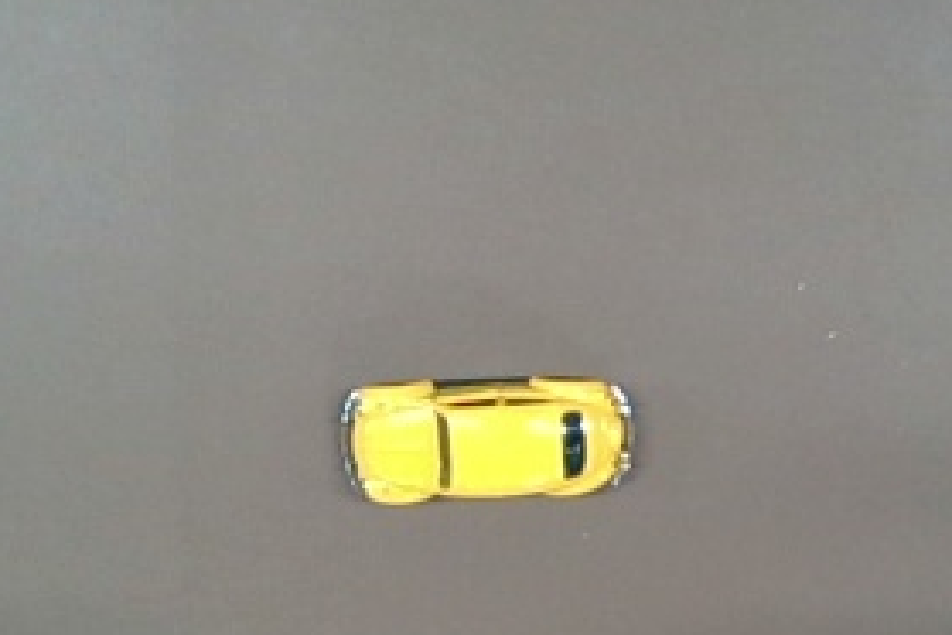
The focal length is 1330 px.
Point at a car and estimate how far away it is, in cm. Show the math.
Position in the image: (493, 445)
Edge pixels: (343, 448), (633, 434)
Apparent size = √((633 − 343)² + (448 − 434)²) = 290 px
Actual size ≈ 11.3 cm
Distance = focal length × actual size / apparent size = 1330 × 11.3 / 290 = 51.8 cm
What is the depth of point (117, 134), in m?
0.506
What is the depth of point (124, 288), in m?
0.517
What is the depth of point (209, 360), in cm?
52.4
